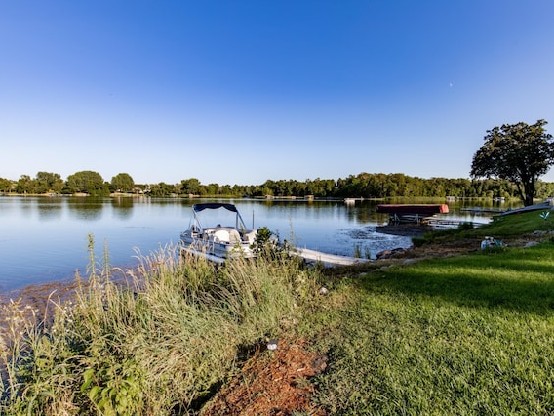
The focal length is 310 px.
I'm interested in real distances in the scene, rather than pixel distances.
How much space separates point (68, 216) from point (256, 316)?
39.6 meters

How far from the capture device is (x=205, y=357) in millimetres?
4085

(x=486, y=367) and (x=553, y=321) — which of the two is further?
(x=553, y=321)

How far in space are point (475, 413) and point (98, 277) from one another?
17.8 ft

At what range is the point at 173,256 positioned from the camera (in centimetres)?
692

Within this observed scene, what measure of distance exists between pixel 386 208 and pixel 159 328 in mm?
31274

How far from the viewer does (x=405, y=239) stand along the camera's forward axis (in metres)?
20.6

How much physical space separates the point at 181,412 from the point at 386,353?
7.85 ft

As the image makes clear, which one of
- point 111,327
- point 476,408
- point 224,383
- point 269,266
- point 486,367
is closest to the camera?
point 476,408

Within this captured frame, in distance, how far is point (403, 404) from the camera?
266 cm

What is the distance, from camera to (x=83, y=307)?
15.8 ft

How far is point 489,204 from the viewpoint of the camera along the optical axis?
71454 millimetres

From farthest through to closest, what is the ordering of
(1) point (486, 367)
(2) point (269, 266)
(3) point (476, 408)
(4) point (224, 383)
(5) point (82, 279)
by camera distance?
(5) point (82, 279) > (2) point (269, 266) > (4) point (224, 383) > (1) point (486, 367) > (3) point (476, 408)

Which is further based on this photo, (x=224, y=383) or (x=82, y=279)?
(x=82, y=279)

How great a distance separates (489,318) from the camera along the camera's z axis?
13.6 ft

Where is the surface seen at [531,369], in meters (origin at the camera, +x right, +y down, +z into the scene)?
(2.54, 1.62, 2.94)

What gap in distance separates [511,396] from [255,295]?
12.7 feet

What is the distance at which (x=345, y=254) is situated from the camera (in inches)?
616

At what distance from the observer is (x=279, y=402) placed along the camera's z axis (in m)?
3.00

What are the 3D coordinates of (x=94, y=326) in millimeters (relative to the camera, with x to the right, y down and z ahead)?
(-2646, 1727, 4575)

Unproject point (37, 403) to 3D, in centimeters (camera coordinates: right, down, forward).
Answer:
(-243, 199, 323)

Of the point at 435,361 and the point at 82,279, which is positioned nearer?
the point at 435,361

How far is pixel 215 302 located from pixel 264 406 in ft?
8.57
